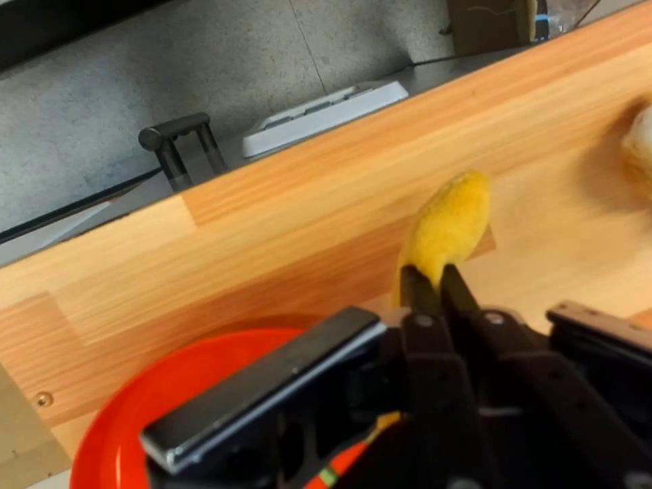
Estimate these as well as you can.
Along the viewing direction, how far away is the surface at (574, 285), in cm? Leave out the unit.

23.1

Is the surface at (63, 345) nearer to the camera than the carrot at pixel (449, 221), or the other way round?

carrot at pixel (449, 221)

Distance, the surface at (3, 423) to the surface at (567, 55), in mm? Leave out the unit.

401

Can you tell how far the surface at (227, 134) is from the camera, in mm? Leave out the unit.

777

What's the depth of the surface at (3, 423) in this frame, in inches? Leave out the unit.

13.7

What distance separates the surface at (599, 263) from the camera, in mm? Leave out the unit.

228

